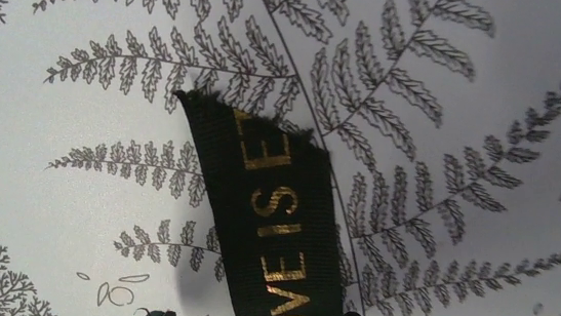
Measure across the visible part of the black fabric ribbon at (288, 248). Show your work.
True span: about 2.5 cm
Edges: (225, 264), (338, 236)
Apparent span = sqrt((338 - 225)^2 + (264 - 236)^2) = 116 px
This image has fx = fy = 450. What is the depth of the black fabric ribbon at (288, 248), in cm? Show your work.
Depth = focal length * true span / apparent span = 450 * 2.5 / 116 = 9.7 cm
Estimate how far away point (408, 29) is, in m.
0.076
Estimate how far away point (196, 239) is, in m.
0.096
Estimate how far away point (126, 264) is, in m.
0.100
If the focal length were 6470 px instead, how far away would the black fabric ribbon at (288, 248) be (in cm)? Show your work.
Depth = focal length * true span / apparent span = 6470 * 2.5 / 116 = 139.4 cm
